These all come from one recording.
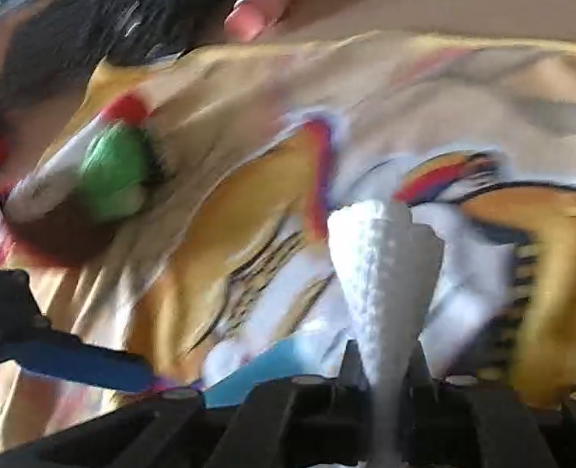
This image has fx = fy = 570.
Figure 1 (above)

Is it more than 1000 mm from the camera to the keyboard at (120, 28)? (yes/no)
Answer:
No
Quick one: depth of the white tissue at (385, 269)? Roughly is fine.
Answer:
~113 mm
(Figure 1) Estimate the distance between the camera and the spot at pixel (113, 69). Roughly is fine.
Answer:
~484 mm
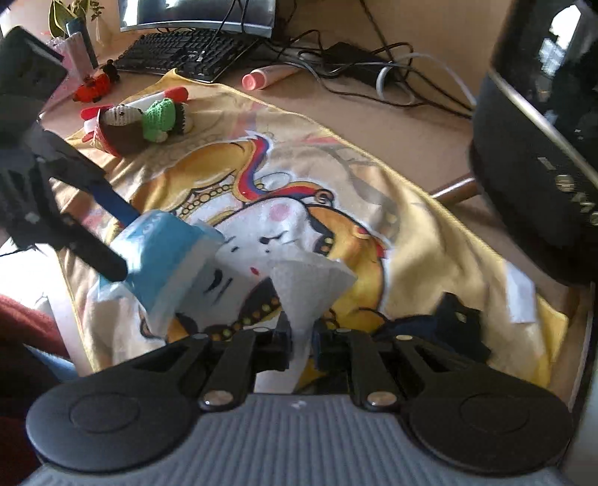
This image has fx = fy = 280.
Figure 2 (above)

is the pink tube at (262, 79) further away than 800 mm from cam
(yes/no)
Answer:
No
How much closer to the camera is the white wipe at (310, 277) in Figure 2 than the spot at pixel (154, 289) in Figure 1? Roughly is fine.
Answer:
194 mm
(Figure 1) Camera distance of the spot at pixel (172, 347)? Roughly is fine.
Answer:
~277 mm
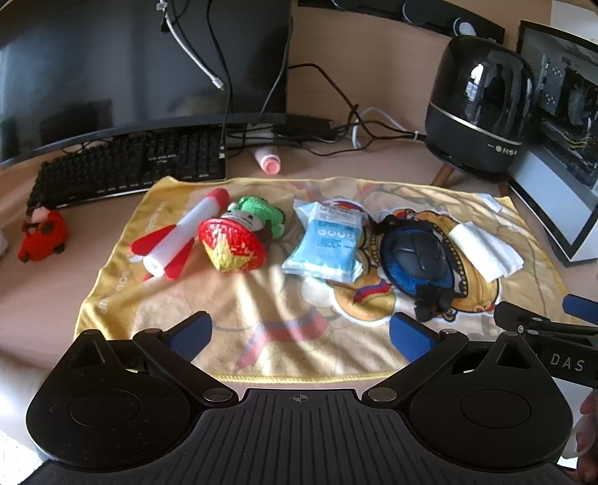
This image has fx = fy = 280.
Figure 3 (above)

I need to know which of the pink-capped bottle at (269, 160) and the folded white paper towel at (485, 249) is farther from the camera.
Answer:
The pink-capped bottle
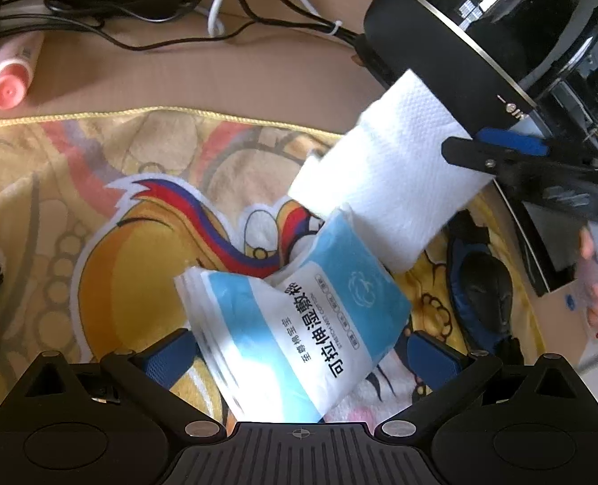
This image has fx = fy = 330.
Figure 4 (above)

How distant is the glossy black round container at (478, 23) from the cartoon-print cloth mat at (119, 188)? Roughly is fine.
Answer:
~287 mm
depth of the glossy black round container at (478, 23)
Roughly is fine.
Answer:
~197 mm
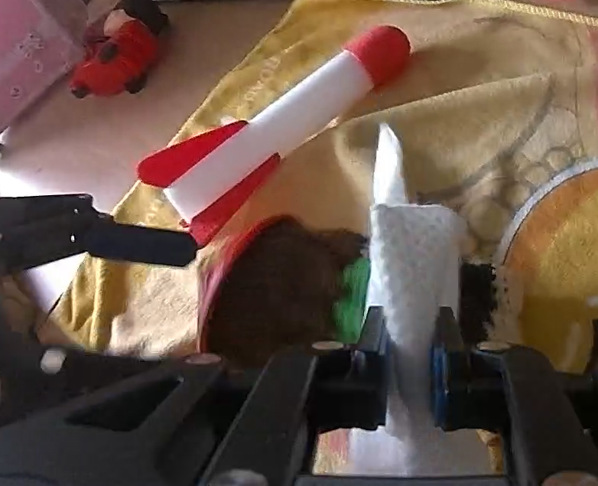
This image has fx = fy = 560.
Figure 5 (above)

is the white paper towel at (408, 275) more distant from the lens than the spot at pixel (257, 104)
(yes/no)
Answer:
No
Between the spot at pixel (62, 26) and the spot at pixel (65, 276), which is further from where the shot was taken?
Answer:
The spot at pixel (62, 26)
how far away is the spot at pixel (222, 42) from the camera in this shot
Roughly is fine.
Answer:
~459 mm
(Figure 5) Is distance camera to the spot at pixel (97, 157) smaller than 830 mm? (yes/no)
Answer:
Yes
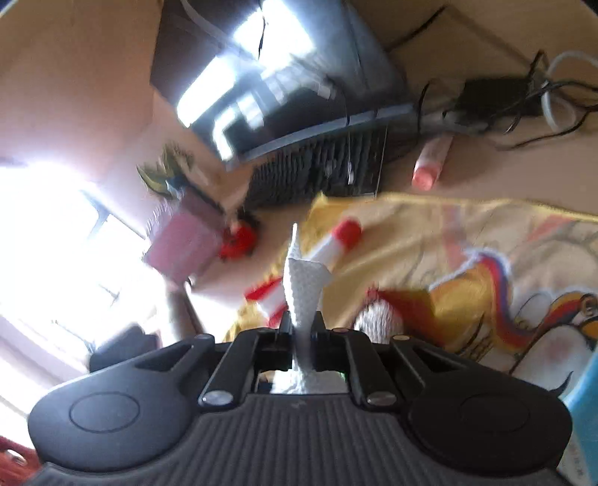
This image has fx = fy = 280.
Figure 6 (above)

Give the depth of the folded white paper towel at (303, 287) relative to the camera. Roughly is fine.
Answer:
~122 mm
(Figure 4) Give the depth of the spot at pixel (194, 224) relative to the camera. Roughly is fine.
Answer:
~180 mm
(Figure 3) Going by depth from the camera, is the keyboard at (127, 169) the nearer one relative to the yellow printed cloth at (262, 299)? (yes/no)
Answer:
No
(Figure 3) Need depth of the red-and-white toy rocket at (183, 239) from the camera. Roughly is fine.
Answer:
~298 mm
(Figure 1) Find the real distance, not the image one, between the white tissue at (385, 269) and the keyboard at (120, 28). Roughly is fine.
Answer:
~468 mm
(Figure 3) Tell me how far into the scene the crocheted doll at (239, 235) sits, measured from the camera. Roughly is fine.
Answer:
~260 mm
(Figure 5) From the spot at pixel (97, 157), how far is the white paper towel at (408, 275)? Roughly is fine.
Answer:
~404 mm
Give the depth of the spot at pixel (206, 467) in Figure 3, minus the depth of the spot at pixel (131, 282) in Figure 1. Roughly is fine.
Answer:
-287 mm
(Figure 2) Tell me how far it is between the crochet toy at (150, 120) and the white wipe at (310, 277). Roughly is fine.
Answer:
~292 mm
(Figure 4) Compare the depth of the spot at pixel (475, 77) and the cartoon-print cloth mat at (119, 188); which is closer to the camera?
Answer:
The cartoon-print cloth mat at (119, 188)
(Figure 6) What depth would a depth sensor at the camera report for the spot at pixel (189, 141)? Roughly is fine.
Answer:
~1181 mm
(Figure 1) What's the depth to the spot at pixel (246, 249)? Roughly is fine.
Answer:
~288 mm
